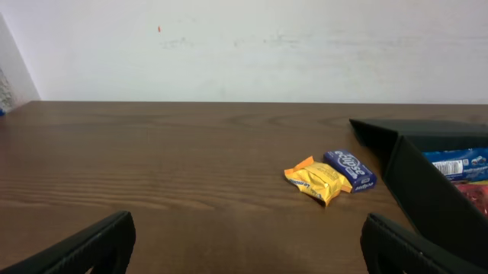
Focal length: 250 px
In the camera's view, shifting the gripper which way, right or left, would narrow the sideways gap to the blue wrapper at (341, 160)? Right.
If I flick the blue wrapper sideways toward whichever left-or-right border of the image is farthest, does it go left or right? Left.
